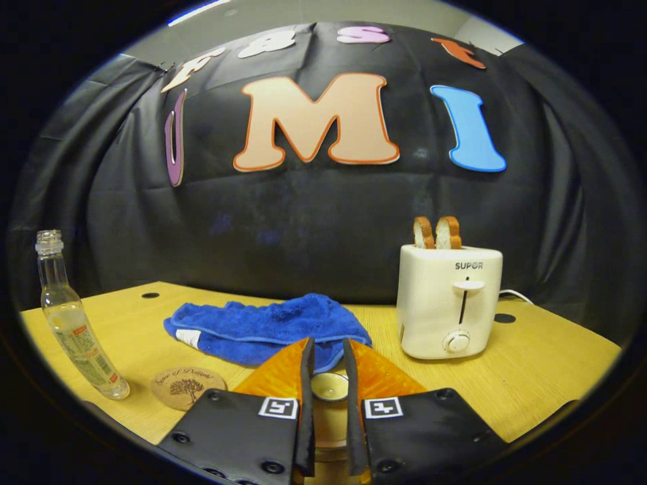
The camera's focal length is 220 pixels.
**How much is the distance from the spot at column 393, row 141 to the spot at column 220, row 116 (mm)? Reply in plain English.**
The distance of the spot at column 393, row 141 from the spot at column 220, row 116 is about 468mm.

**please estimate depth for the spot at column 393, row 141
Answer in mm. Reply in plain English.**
The spot at column 393, row 141 lies at roughly 408mm from the camera.

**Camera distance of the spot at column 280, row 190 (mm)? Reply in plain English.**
The spot at column 280, row 190 is at a depth of 465mm.

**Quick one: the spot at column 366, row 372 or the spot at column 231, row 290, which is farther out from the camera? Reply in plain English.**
Of the spot at column 231, row 290 and the spot at column 366, row 372, the one with the larger depth is the spot at column 231, row 290.

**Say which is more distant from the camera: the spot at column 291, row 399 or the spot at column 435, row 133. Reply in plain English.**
Of the spot at column 291, row 399 and the spot at column 435, row 133, the more remote from the camera is the spot at column 435, row 133.

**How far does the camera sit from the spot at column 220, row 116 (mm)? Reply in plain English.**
By my estimate, the spot at column 220, row 116 is 455mm from the camera.

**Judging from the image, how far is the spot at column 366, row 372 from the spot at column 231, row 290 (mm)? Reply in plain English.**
Taking depth into account, the spot at column 366, row 372 and the spot at column 231, row 290 are 547mm apart.

